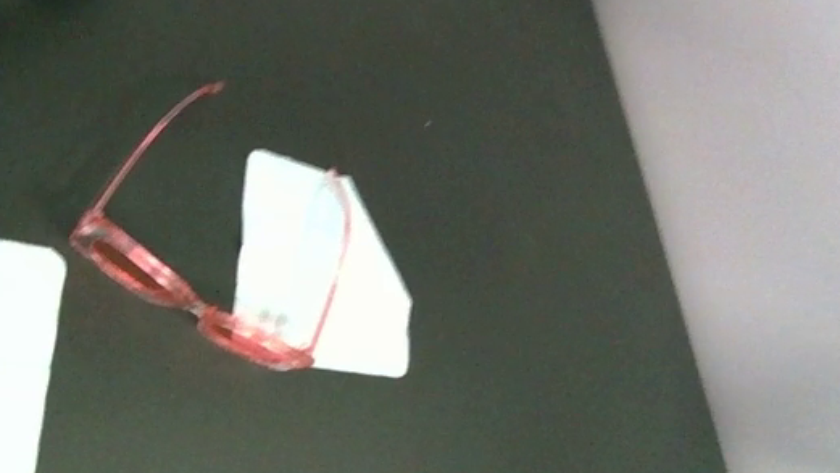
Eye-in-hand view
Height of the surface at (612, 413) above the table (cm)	0.0
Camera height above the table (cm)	36.5
